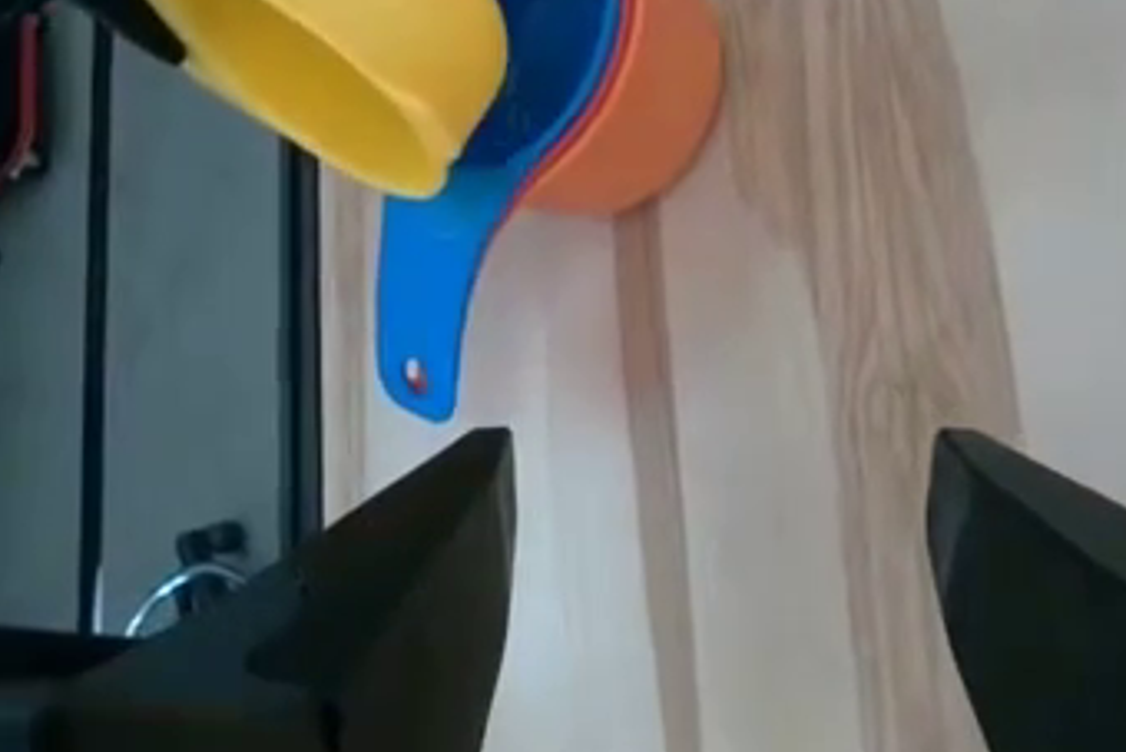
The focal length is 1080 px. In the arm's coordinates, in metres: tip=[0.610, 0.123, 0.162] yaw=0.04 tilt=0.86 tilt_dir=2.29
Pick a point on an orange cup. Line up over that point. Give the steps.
Orange cup: pixel (667, 71)
Spot straight below the gripper: (1101, 542)
Gap right in the picture ≈ -0.078 m
Gap up in the picture ≈ 0.115 m
Picture right, in the arm's axes = (cos(yaw), sin(yaw)) = (cos(0.04), sin(0.04)) = (0.999, 0.040)
Picture up, in the arm's axes = (-sin(yaw), cos(yaw)) = (-0.040, 0.999)
Move = gap right × picture right + gap up × picture up = -0.078 × (0.999, 0.040) + 0.115 × (-0.040, 0.999) = (-0.083, 0.112) m
Target = tip + move = (0.610, 0.123) + (-0.083, 0.112) = (0.527, 0.235) m
Distance to move = √((-0.083)² + 0.112²) = 0.139 m
Lined up before the move (within 0.02 m)? 0.139 ≥ 0.02, so no
